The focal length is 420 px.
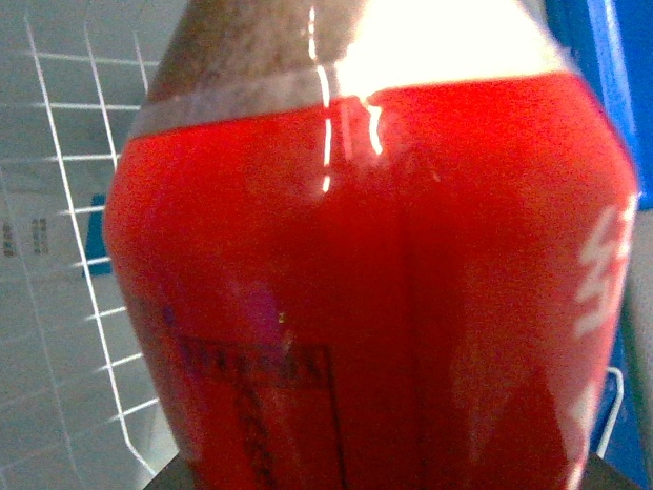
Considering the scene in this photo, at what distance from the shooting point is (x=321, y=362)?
4.39 inches

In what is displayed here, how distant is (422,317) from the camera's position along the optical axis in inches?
4.43

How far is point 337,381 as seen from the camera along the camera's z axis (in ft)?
0.357

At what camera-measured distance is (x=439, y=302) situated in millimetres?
114

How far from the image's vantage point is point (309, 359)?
0.113 meters
